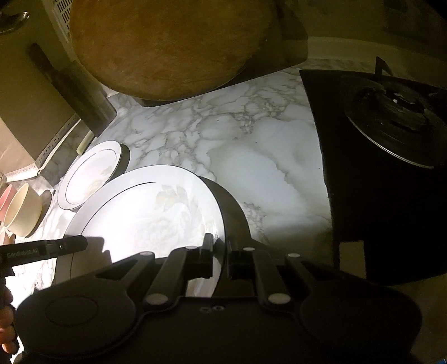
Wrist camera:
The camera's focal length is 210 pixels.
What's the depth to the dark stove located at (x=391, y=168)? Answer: About 17.1 cm.
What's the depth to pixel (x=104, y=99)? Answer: About 42.8 cm.
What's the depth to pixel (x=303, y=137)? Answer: About 24.6 cm.
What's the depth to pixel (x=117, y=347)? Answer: About 3.4 cm.
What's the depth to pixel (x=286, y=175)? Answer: About 21.8 cm.
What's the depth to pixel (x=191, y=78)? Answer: About 35.8 cm.
